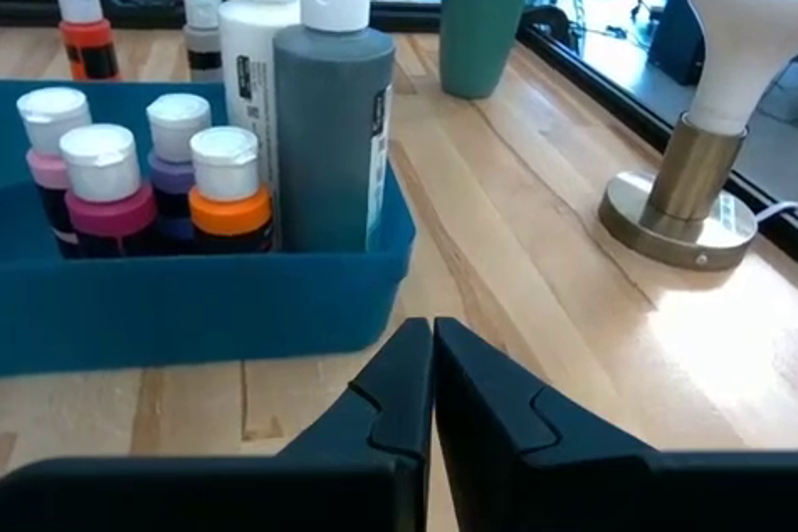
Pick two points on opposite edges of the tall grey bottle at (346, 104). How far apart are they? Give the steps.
Real size: about 4.5 cm
Edges: (278, 104), (388, 104)
Size in pixels = 388 - 278 = 110 px
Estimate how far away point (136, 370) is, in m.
0.25
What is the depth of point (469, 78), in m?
0.53
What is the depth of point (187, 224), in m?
0.24
